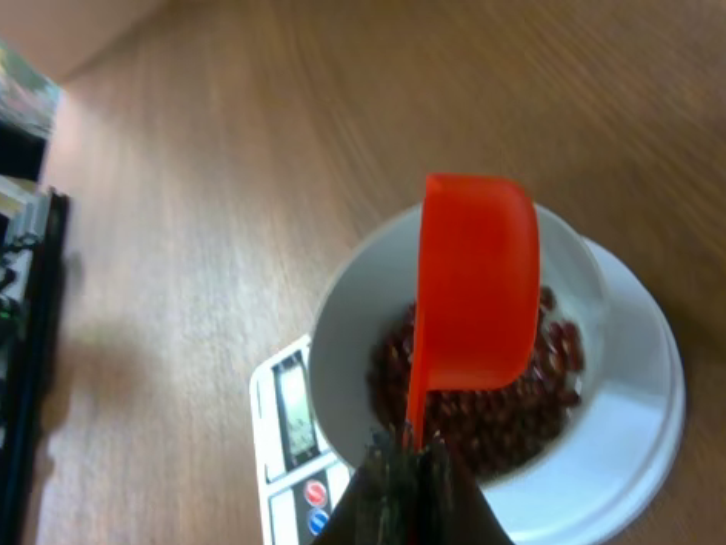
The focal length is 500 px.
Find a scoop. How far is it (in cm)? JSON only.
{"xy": [479, 230], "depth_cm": 10.6}
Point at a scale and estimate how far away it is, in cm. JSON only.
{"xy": [632, 421], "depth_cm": 18.8}
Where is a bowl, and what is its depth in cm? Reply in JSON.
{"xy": [369, 297], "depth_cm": 22.7}
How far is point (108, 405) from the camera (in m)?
0.379
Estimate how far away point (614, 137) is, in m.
0.300
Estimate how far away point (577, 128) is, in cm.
31.5
